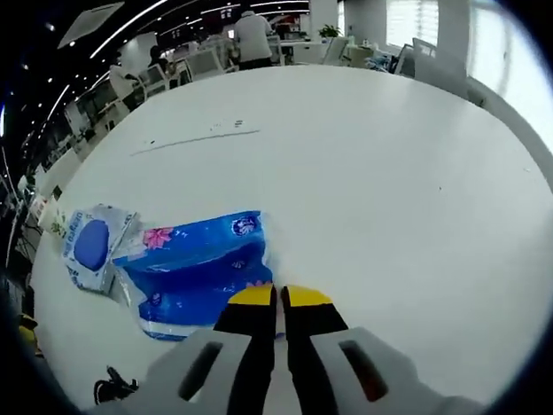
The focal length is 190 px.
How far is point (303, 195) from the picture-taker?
17.1 centimetres

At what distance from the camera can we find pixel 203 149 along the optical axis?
244 millimetres

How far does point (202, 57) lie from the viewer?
4.785 feet

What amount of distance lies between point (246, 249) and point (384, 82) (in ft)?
2.11

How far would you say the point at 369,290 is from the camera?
0.11 m

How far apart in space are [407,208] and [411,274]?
66 millimetres

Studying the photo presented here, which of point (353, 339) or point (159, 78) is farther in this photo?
point (159, 78)

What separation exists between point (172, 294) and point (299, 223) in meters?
0.12

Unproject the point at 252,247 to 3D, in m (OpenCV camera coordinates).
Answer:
(-0.017, 0.028, 0.127)

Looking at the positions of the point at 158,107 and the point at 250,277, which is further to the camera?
the point at 158,107

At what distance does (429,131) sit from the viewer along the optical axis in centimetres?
23.2

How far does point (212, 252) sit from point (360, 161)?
17.6 cm

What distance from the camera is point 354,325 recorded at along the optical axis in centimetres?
9.9

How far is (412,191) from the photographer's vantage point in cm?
15.9

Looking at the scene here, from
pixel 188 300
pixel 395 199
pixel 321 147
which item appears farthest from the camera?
pixel 321 147

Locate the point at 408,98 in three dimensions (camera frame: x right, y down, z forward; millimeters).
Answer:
(338, -280, 335)

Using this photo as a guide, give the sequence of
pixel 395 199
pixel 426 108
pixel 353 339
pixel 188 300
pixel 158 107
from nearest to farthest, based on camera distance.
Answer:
pixel 353 339 < pixel 188 300 < pixel 395 199 < pixel 426 108 < pixel 158 107

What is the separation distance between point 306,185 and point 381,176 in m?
0.08

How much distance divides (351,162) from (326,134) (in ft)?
0.21

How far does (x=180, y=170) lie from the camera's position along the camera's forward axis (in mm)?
221

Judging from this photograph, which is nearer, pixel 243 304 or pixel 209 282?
pixel 243 304

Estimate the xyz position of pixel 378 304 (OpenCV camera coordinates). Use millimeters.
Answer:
(71, 68, 104)

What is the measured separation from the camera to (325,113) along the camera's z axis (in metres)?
0.27
